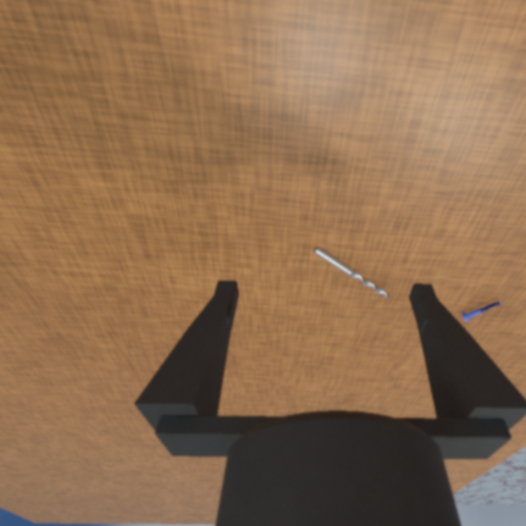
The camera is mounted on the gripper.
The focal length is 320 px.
How much distance separates the camera from the bolt at (479, 310)? Tell me briefly.
=> The camera is 0.273 metres from the bolt at (479, 310).
how much further does the gripper need to advance to be level with the drill bit at (348, 270)
Tell me briefly.
=> About 0.068 metres.
In this image, how far are the gripper's fingertips from the spot at pixel (402, 7)? Tell me briefly.
=> About 0.130 metres.
how much do we shift the wrist sideways to center the fingers on the drill bit at (348, 270)
Tell me briefly.
=> About 0.022 metres to the right.
Identify whether the bolt at (479, 310) is left or right of the gripper in the image. Tell me briefly.
=> Right for the bolt at (479, 310).
how far is the spot at pixel (361, 331) in front of gripper along the direction its pointing
Tell me briefly.
=> Something like 0.073 metres.
